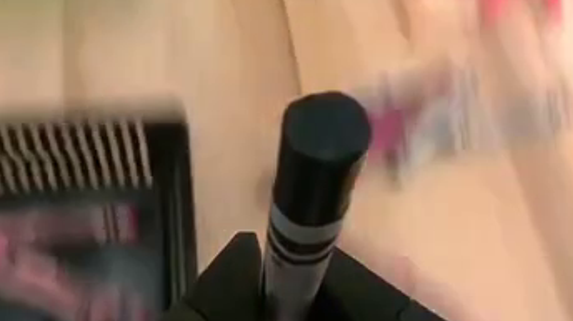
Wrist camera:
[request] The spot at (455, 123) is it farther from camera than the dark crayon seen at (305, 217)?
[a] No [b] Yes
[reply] b
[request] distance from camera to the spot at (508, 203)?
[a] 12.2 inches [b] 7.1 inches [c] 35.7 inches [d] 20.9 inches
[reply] a
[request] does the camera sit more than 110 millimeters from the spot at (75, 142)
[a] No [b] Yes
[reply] b
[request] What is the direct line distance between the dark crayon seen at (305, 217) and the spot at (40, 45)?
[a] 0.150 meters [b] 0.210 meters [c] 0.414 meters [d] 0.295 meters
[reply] d
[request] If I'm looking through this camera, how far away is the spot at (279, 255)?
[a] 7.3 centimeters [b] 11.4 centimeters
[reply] a
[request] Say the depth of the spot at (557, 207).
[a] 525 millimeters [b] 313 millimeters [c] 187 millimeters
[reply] b
